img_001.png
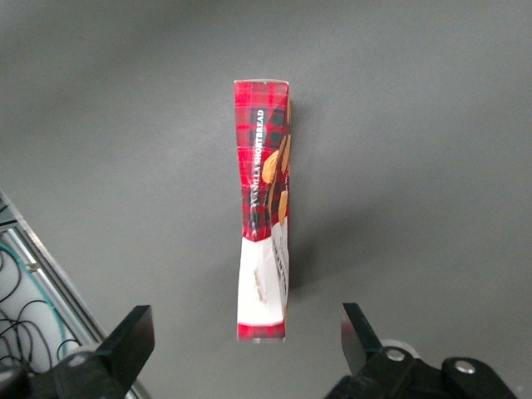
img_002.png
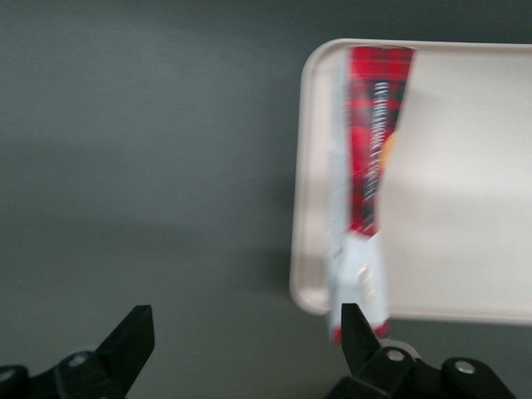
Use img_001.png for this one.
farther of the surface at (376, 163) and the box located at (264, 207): The surface at (376, 163)
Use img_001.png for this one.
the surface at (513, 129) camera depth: 330 mm
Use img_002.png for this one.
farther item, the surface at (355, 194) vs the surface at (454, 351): The surface at (454, 351)
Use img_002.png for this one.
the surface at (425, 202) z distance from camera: 319 mm
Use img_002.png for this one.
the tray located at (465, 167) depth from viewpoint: 309 mm
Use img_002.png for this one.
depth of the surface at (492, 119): 299 mm
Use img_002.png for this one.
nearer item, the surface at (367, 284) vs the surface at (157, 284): The surface at (367, 284)
